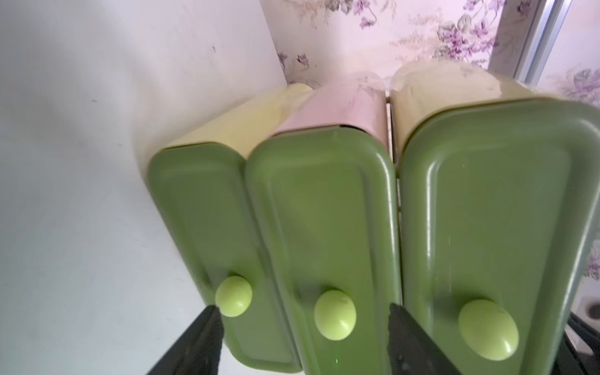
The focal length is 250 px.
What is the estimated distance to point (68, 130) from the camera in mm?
126

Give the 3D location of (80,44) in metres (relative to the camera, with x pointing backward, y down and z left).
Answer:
(-0.131, -0.068, 0.111)

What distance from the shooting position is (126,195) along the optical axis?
15.2 cm

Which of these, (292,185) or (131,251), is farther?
(131,251)

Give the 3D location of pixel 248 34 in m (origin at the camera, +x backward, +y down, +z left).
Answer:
(-0.304, -0.176, 0.061)

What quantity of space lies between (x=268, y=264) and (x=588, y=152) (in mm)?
154

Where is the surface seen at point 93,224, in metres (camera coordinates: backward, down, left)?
(-0.136, 0.017, 0.105)

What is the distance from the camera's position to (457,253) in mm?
118

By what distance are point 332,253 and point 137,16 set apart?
182 millimetres

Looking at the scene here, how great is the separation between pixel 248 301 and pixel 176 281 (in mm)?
55

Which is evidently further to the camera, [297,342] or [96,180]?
[297,342]

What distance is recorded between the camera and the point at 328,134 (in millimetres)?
113

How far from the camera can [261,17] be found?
0.340 metres

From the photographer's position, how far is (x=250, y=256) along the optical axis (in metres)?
0.161

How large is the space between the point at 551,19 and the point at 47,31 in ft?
1.713

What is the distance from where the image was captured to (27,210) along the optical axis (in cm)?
11.2

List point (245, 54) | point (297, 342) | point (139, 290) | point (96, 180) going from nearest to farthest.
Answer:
point (96, 180), point (139, 290), point (297, 342), point (245, 54)

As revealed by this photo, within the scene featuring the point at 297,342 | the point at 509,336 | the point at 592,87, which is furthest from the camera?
the point at 592,87

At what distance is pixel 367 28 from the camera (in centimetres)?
36.9

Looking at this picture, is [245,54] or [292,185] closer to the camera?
[292,185]

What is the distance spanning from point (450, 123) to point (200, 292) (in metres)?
0.194

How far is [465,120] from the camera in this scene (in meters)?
0.095

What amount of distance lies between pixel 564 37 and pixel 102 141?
555mm
